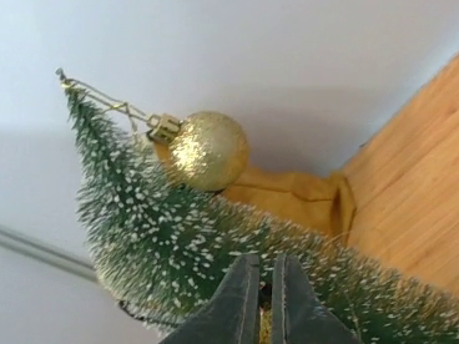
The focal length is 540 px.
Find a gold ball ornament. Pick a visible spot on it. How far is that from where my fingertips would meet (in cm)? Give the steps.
Where the fingertips would meet: pixel (242, 275), depth: about 14.9 cm
Gold ball ornament: pixel (208, 147), depth: about 24.7 cm
Forward = object depth - fingertip depth = 24.7 - 14.9 = 9.8 cm
Right of the fingertips: about -1.9 cm
Down from the fingertips: about -4.7 cm
Straight-line distance = sqrt(forward^2 + right^2 + down^2) = sqrt(9.8^2 + (-1.9)^2 + (-4.7)^2) = 11.0 cm
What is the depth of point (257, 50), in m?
0.75
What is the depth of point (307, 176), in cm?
80.9
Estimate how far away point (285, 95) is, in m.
0.80
